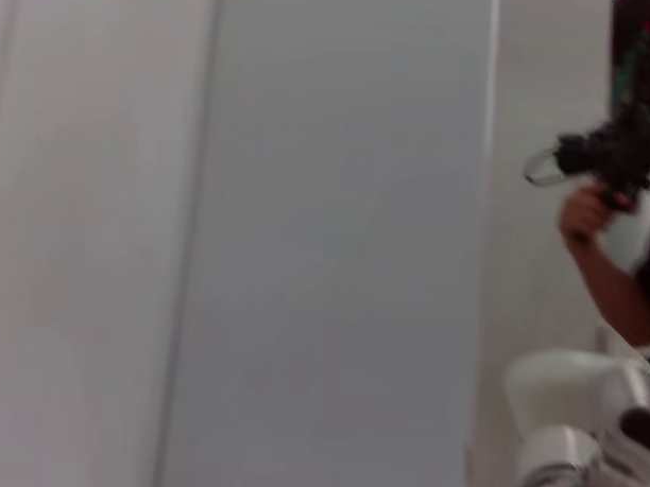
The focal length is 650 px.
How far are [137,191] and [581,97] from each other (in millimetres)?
987

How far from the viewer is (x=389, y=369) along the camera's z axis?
733 millimetres

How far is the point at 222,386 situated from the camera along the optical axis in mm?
768

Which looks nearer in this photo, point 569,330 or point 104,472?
point 104,472

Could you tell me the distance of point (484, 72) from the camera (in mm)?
752

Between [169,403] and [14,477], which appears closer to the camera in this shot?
[14,477]

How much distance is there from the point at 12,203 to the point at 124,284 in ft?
0.587

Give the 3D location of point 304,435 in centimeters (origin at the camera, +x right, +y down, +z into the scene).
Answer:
(-2.4, 22.1, 74.4)

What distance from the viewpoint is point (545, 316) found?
47.48 inches

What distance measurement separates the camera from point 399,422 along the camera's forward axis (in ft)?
2.381

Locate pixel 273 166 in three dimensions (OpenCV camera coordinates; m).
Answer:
(-0.063, -0.095, 0.788)

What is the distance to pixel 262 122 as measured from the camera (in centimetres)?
79.8

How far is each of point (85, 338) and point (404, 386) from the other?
34.3cm

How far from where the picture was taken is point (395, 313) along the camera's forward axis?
73.8cm

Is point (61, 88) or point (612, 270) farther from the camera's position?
point (612, 270)

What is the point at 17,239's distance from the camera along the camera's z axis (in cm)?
52.9

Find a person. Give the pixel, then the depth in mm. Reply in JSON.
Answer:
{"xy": [612, 287], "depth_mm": 1089}

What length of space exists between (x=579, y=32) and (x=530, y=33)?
0.337ft
